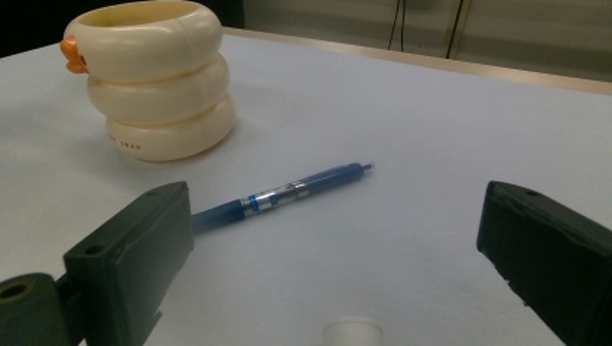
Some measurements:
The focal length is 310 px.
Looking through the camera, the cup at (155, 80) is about 202 millimetres away.
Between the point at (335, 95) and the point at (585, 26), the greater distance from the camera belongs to the point at (585, 26).
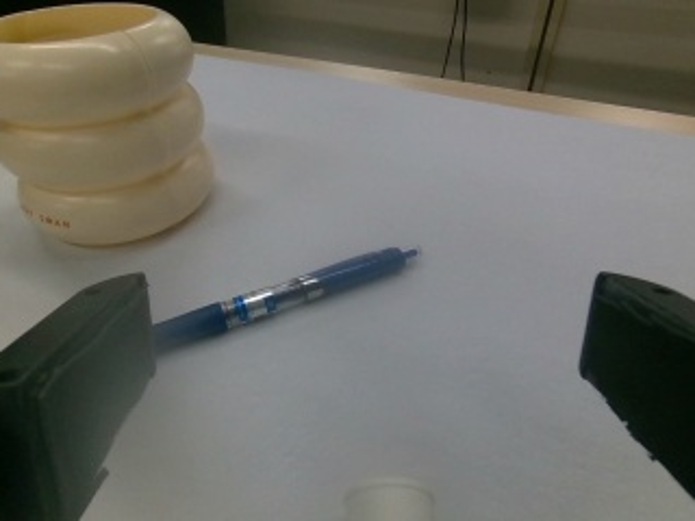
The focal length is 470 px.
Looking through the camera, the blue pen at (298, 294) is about 202 millimetres away.
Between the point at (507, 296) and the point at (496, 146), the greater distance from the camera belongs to the point at (496, 146).
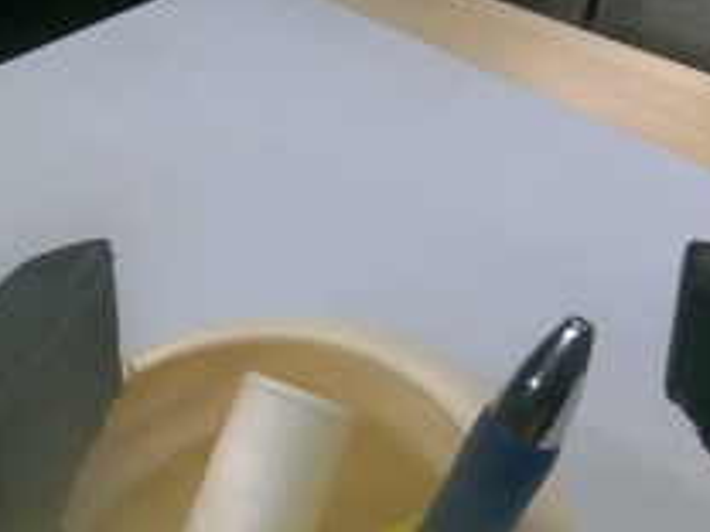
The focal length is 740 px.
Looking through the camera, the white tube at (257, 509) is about 134 millimetres away.
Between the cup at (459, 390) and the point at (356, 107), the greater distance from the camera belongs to the point at (356, 107).
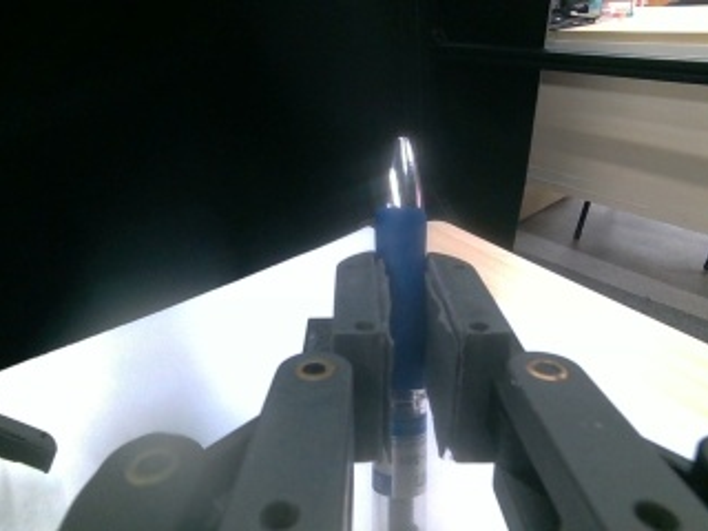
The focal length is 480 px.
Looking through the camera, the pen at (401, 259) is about 90 millimetres away.
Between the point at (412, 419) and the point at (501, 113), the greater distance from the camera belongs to the point at (501, 113).
